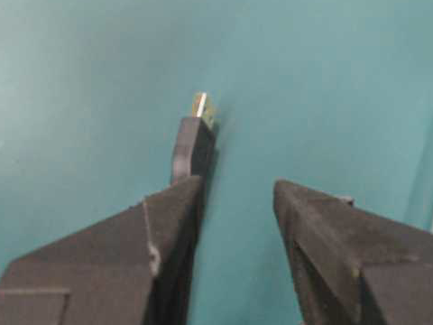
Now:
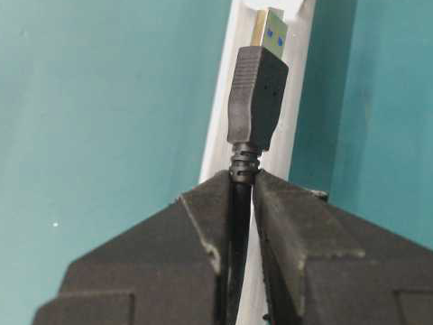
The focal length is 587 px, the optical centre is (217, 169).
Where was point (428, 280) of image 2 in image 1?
on the gripper
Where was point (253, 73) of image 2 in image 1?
moved
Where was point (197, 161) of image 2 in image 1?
out of view
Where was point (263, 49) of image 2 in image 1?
moved
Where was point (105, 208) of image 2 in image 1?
out of view
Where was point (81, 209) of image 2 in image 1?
out of view
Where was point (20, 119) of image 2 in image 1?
out of view
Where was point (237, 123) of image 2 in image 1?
moved
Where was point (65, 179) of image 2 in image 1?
out of view
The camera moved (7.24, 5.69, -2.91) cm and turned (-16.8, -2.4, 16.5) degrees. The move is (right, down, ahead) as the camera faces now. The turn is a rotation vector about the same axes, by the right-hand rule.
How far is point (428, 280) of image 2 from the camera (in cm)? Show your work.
In image 1: it moves with the camera, so can't triangulate
Depth by eye ≈ 7.2 cm
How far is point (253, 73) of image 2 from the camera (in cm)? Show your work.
In image 1: it moved, so can't triangulate
Depth by eye ≈ 15.1 cm
